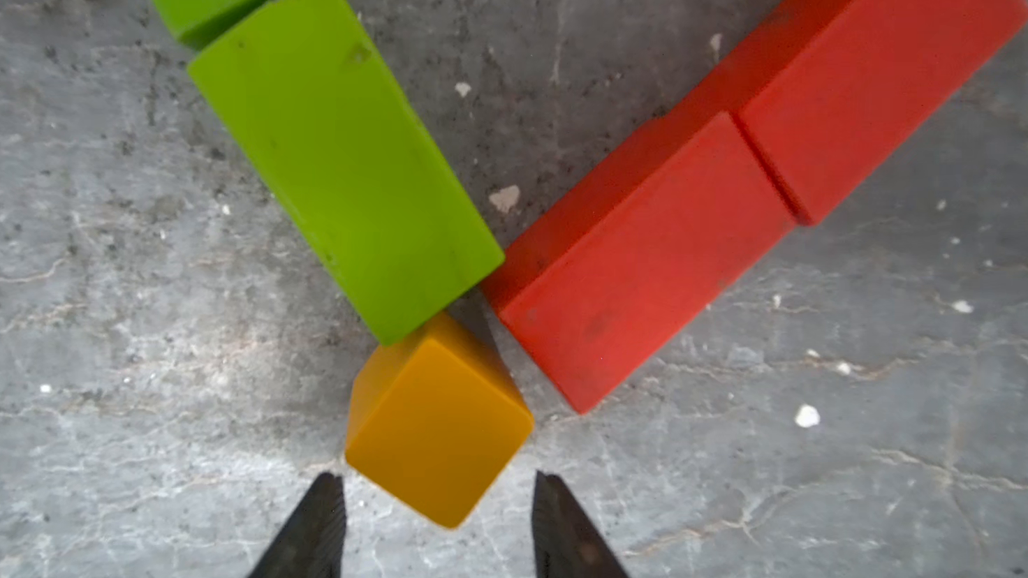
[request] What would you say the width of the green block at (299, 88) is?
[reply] About 0.029 m
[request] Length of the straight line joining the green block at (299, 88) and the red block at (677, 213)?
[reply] About 0.076 m
